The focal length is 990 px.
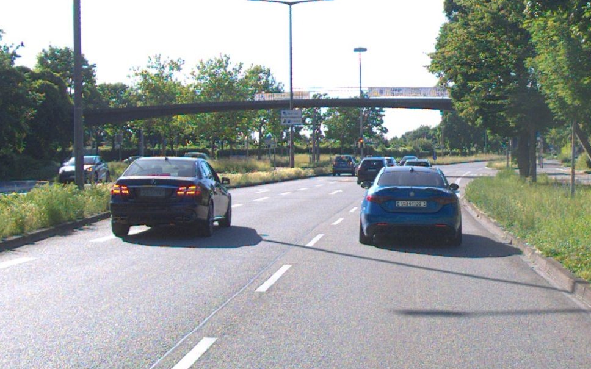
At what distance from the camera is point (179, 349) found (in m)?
8.15

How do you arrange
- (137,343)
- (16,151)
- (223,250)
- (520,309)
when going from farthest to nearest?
(16,151), (223,250), (520,309), (137,343)

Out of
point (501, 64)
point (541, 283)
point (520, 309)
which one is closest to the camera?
point (520, 309)

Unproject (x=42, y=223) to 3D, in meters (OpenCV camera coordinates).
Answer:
(-4.77, 0.70, 19.45)

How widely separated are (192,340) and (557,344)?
3127mm

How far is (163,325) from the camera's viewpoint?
9.33 metres

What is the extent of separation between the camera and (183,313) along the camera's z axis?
10218 millimetres

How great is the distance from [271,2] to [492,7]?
99.4 feet

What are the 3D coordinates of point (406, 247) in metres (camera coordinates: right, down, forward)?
(2.00, 1.08, 17.62)

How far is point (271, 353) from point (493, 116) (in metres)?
42.7

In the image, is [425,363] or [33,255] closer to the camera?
[425,363]

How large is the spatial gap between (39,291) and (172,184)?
618 cm

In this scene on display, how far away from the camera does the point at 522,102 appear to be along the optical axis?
145ft

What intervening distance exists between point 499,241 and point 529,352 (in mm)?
10839

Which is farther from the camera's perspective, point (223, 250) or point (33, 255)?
point (223, 250)

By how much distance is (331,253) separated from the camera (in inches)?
642

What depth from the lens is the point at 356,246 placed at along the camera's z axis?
17.9 metres

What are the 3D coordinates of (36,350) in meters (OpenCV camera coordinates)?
(-2.05, 1.26, 8.23)

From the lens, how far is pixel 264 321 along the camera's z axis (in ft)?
31.6

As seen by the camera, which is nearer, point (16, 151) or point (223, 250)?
point (223, 250)

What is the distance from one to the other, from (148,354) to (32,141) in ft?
239

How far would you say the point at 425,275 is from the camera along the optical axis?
1345 cm

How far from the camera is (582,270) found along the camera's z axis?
1242 centimetres
